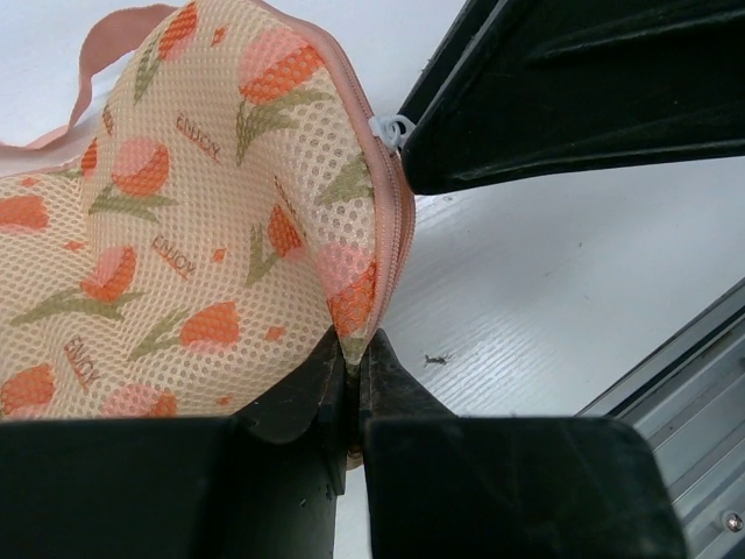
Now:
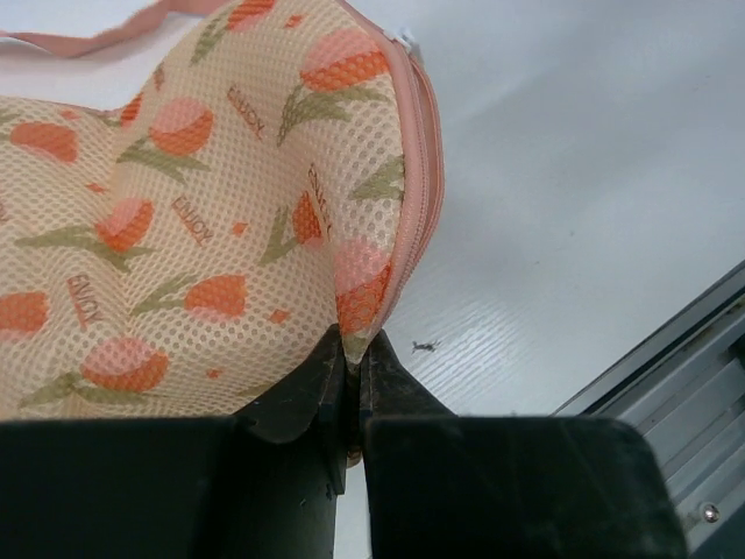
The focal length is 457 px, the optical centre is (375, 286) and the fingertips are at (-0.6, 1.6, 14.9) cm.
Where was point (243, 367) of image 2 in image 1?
[251, 389]
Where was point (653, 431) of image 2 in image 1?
[672, 438]
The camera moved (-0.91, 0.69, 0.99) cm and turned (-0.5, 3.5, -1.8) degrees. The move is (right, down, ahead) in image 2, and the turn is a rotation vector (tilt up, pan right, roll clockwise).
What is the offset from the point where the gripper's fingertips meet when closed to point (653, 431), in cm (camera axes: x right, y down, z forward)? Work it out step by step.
Match in image 1: (672, 438)
Lens distortion: small
With the camera's turn undone = (672, 438) rotated by (0.5, -3.5, 1.8) degrees = (628, 437)
Parallax in x = 628 - 653 = -25 px
Pixels from centre = 628 - 375 = 253 px
Depth = (focal length × move right - pixels from centre × move ahead) / parallax = (457 × (-0.91) - 253 × 0.99) / (-25) = (-415.87 - 250.47) / (-25) = -666.34 / (-25) = 26.7 cm
Right of the camera ≈ 16.5 cm
Down from the camera ≈ 8.6 cm
Offset = (right, down, depth) - fingertips = (16.5, 8.6, 26.7) - (-0.6, 1.6, 14.9) = (17.1, 7.0, 11.8) cm
Between the fingers? no
